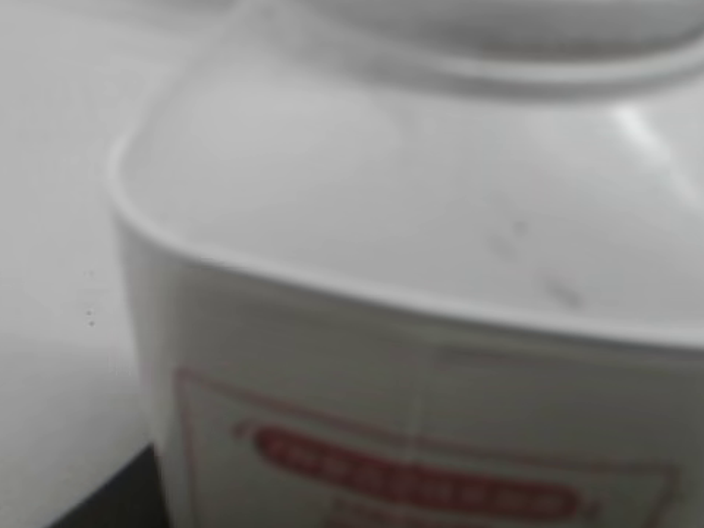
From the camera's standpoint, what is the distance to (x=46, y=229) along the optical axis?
0.199 metres

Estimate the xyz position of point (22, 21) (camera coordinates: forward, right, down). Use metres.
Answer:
(0.263, -0.118, -0.087)

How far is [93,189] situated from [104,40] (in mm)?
80

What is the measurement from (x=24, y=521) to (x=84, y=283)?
6.0 centimetres

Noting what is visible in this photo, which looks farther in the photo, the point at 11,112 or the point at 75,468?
the point at 11,112

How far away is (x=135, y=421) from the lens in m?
0.164

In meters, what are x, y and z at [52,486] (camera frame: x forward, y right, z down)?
(0.154, -0.061, 0.045)

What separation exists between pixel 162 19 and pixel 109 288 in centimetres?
13.3

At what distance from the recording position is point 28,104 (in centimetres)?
23.2

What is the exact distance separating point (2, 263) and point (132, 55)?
10.0 cm

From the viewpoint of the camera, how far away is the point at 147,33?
0.268 metres

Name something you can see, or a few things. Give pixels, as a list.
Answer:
- bottle (462, 261)

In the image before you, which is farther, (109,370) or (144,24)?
(144,24)

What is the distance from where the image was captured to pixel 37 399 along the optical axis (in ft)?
0.545

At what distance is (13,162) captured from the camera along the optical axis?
0.705 feet

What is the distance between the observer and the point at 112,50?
258 mm

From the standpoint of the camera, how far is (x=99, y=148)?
0.223m
